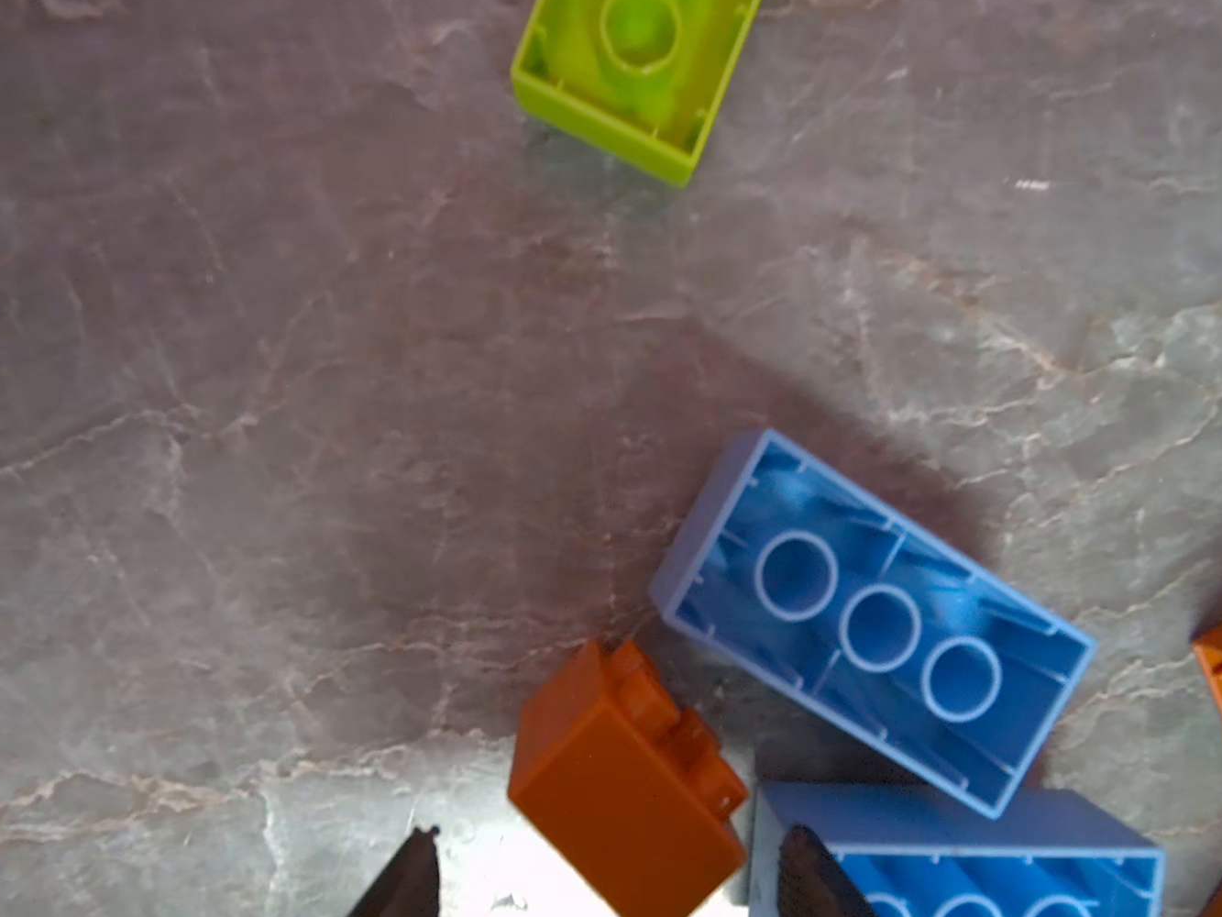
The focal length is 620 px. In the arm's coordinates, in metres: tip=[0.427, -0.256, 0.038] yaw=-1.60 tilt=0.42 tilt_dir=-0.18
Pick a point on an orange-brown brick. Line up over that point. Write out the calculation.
Orange-brown brick: at (625, 784)
Spot straight below the gripper: (604, 869)
Offset right in the picture ~ 0.003 m
Offset up in the picture ~ 0.014 m
Picture right, in the arm's axes = (cos(yaw), sin(yaw)) = (cos(-1.60), sin(-1.60)) = (-0.029, -1.000)
Picture up, in the arm's axes = (-sin(yaw), cos(yaw)) = (1.000, -0.029)
Move = offset right * picture right + offset up * picture up = 0.003 * (-0.029, -1.000) + 0.014 * (1.000, -0.029) = (0.014, -0.003) m
Target = tip + move = (0.427, -0.256) + (0.014, -0.003) = (0.441, -0.259) m
Length of the move = sqrt(0.014**2 + (-0.003)**2) = 0.014 m
Lined up already (within 0.02 m)? 0.014 < 0.02, so yes
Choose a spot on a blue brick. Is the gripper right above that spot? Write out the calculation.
Blue brick: at (802, 578)
Spot straight below the gripper: (604, 869)
Offset right in the picture ~ 0.033 m
Offset up in the picture ~ 0.040 m
Picture right, in the arm's axes = (cos(yaw), sin(yaw)) = (cos(-1.60), sin(-1.60)) = (-0.029, -1.000)
Picture up, in the arm's axes = (-sin(yaw), cos(yaw)) = (1.000, -0.029)
Move = offset right * picture right + offset up * picture up = 0.033 * (-0.029, -1.000) + 0.040 * (1.000, -0.029) = (0.039, -0.034) m
Target = tip + move = (0.427, -0.256) + (0.039, -0.034) = (0.466, -0.290) m
Length of the move = sqrt(0.039**2 + (-0.034)**2) = 0.052 m
Lined up (within 0.02 m)? 0.052 >= 0.02, so no
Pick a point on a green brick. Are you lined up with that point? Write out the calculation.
Green brick: at (625, 62)
Spot straight below the gripper: (604, 869)
Offset right in the picture ~ 0.005 m
Offset up in the picture ~ 0.119 m
Picture right, in the arm's axes = (cos(yaw), sin(yaw)) = (cos(-1.60), sin(-1.60)) = (-0.029, -1.000)
Picture up, in the arm's axes = (-sin(yaw), cos(yaw)) = (1.000, -0.029)
Move = offset right * picture right + offset up * picture up = 0.005 * (-0.029, -1.000) + 0.119 * (1.000, -0.029) = (0.119, -0.008) m
Target = tip + move = (0.427, -0.256) + (0.119, -0.008) = (0.546, -0.264) m
Length of the move = sqrt(0.119**2 + (-0.008)**2) = 0.119 m
Lined up (within 0.02 m)? 0.119 >= 0.02, so no
